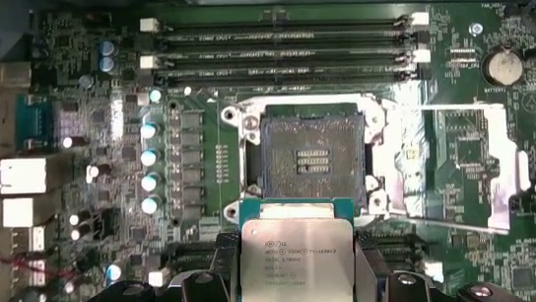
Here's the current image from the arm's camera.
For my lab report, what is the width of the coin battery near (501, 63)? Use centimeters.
Around 2.3 cm.
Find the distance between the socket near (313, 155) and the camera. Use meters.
Around 0.222 m.
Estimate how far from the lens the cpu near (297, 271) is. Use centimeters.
Around 14.7 cm.
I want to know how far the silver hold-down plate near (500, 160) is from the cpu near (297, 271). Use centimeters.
Around 11.1 cm.
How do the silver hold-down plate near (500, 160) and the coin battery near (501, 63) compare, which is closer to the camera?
The silver hold-down plate.
